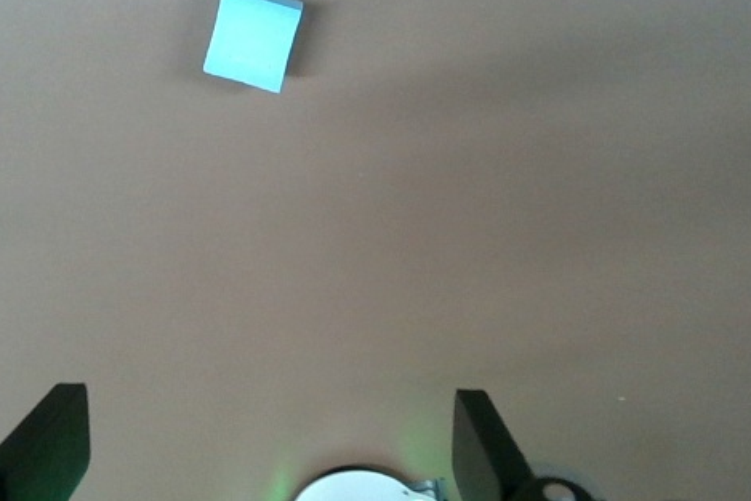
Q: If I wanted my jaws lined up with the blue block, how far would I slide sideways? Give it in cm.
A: From here, 2.7 cm to the left.
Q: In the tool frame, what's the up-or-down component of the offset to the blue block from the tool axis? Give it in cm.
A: Just 15.8 cm up.
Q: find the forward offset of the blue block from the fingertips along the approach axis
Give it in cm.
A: 28.7 cm in the pointing direction.
